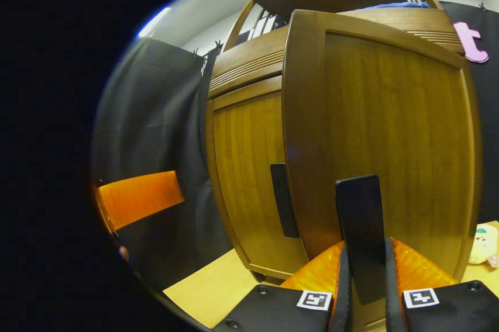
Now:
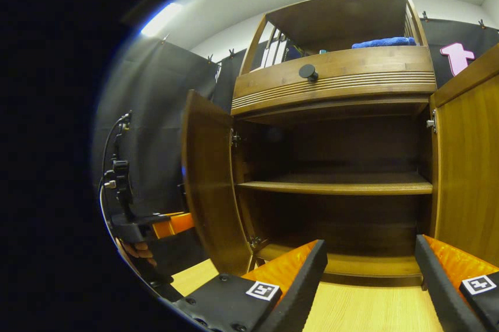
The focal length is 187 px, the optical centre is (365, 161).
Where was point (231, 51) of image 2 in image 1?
[218, 43]
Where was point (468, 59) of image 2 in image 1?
[474, 38]
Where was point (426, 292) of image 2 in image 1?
hidden
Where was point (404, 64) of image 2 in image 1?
[420, 24]
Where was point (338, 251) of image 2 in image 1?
hidden
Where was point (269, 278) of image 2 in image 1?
on the gripper
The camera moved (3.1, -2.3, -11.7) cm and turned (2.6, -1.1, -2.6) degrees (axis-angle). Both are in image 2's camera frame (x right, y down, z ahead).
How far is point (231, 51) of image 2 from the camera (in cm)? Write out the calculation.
Same point in image 1: (218, 43)
Lens distortion: too large to triangulate
Estimated depth ≈ 90.3 cm
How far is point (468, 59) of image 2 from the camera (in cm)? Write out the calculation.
Same point in image 1: (474, 38)
Lens distortion: too large to triangulate
Estimated depth ≈ 76.2 cm
